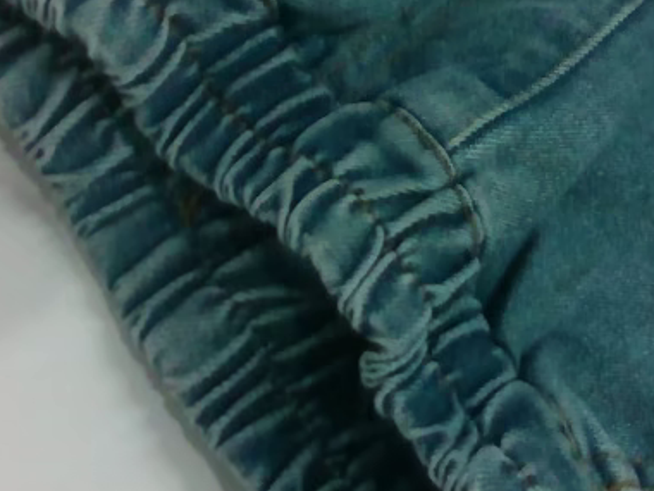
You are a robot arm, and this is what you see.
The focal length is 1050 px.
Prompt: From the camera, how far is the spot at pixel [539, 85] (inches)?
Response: 10.0in

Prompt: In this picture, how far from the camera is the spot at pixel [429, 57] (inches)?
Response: 9.7in

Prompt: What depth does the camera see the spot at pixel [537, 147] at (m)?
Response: 0.247m

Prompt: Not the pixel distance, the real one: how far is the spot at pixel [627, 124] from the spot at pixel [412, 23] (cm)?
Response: 6.4cm

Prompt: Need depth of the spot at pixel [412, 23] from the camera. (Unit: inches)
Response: 9.6in

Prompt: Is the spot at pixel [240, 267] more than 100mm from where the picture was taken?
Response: Yes

